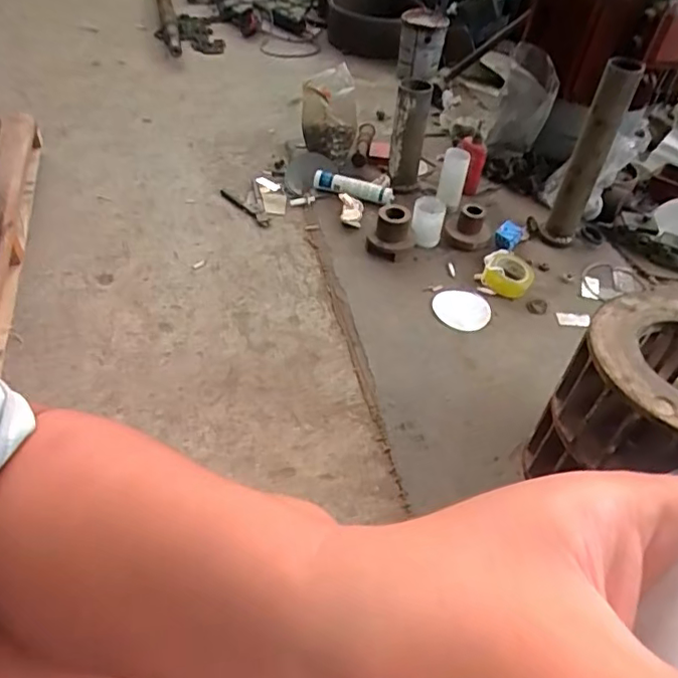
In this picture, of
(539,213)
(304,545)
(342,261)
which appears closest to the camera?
(304,545)

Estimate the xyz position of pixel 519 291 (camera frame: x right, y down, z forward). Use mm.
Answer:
(431, -114, 1384)

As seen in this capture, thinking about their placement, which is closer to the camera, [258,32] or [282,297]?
[282,297]

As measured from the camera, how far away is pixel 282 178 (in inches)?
67.26

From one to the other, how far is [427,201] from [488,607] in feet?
4.540

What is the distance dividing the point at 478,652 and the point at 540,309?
4.290 feet

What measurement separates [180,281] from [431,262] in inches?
23.79

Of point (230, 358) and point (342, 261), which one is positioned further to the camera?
point (342, 261)

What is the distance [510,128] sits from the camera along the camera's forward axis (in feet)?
5.665

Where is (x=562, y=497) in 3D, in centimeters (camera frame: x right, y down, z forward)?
(6.4, 4.5, 16.5)

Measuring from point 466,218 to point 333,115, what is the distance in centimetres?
47.9

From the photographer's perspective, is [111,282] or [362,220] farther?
[362,220]

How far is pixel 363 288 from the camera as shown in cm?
133.6

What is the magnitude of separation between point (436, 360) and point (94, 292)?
2.583 feet

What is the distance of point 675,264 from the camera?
1548mm

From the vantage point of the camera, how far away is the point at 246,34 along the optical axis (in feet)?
7.498

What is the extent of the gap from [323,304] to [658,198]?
1.130 meters

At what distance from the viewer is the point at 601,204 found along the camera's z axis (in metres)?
1.638

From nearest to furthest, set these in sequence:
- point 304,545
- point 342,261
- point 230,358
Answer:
1. point 304,545
2. point 230,358
3. point 342,261

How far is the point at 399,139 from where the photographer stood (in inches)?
60.56

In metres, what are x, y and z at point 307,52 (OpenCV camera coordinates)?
(-0.126, -1.135, 2.298)

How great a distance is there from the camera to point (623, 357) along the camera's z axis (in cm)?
81.6

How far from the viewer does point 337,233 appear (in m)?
1.484
